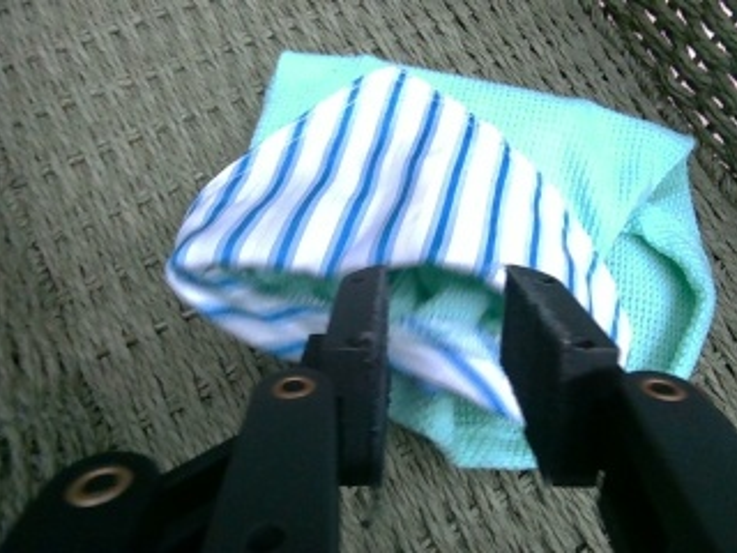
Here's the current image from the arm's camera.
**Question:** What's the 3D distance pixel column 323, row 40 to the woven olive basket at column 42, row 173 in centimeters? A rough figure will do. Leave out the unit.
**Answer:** 12

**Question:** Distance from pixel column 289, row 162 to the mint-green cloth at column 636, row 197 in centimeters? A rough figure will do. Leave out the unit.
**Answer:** 12

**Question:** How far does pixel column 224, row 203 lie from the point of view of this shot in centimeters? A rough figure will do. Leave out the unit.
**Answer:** 16

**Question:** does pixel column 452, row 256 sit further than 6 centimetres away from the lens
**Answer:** yes

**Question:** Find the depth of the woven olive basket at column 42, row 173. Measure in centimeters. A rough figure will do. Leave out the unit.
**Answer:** 20

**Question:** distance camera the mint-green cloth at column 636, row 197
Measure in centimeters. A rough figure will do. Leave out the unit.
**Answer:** 17

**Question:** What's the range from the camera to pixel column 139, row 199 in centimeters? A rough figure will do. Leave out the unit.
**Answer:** 19

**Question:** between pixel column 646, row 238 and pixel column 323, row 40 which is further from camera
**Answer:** pixel column 323, row 40

